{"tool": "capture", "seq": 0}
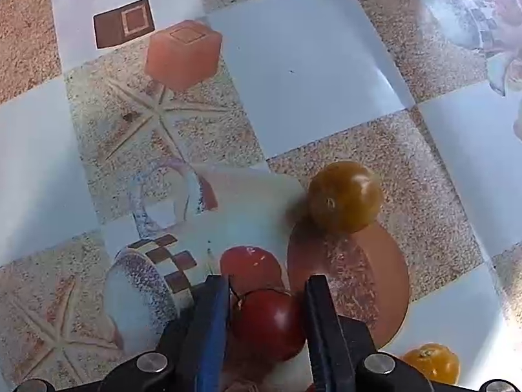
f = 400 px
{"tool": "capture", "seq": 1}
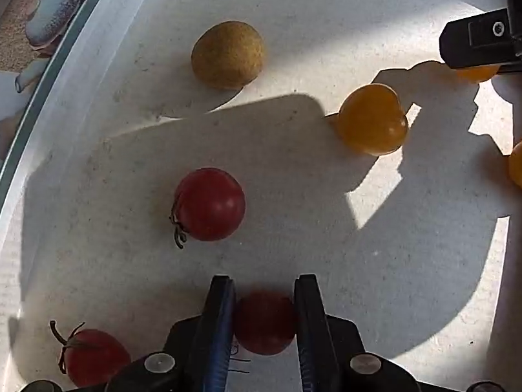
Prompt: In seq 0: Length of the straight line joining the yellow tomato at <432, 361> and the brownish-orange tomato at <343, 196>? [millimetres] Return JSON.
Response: {"estimate_mm": 62}

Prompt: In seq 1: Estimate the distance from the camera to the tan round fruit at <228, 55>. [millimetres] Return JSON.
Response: {"estimate_mm": 130}

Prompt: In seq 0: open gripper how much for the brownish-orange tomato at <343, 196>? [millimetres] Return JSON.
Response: {"estimate_mm": 24}

